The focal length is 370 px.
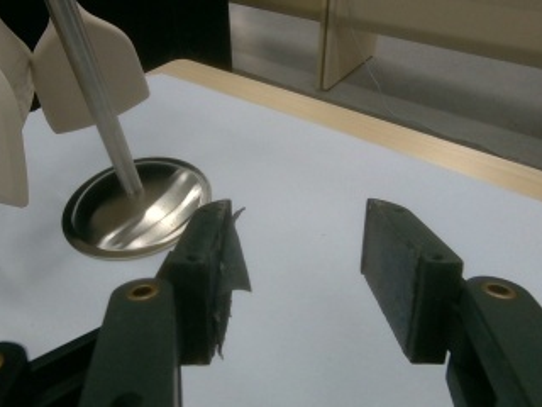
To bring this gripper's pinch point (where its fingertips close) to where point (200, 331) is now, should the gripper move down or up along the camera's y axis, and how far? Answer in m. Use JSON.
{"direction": "down", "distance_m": 0.020}

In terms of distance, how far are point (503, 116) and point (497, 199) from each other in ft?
5.32

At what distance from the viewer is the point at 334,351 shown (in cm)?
26.1

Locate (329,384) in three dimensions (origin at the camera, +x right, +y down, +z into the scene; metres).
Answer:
(0.039, 0.121, 0.246)

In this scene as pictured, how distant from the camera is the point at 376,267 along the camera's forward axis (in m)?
0.09

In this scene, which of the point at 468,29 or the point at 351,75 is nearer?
the point at 468,29

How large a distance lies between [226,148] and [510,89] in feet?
6.51

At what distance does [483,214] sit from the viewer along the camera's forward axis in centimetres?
35.6

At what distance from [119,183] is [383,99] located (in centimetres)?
168.9

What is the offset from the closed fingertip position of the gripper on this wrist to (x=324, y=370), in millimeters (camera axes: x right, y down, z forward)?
(29, 108, 140)

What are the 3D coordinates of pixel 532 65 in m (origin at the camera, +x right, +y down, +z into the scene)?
(0.928, -0.491, 1.312)

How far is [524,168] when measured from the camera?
42.9cm

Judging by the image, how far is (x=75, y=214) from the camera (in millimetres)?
350

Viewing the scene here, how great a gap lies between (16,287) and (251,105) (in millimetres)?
344

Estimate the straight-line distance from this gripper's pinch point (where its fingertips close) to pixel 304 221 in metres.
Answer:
0.24

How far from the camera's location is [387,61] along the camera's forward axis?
2124mm

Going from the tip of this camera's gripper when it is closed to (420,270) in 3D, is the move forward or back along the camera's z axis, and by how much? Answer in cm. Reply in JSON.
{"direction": "back", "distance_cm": 4.0}

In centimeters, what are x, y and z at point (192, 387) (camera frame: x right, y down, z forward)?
(-5.3, 12.3, 24.5)

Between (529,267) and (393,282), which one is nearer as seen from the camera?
(393,282)

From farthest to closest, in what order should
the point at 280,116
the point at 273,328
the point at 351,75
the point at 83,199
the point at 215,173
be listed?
the point at 351,75
the point at 280,116
the point at 215,173
the point at 83,199
the point at 273,328

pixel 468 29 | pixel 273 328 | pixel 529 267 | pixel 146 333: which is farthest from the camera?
pixel 468 29

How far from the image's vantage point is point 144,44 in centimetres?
129.9

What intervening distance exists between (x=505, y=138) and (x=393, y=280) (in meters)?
1.80

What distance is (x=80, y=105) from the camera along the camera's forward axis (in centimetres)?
31.1

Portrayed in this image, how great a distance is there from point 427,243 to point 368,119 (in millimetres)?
456

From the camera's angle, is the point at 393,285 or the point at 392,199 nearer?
the point at 393,285

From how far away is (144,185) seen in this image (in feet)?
1.24
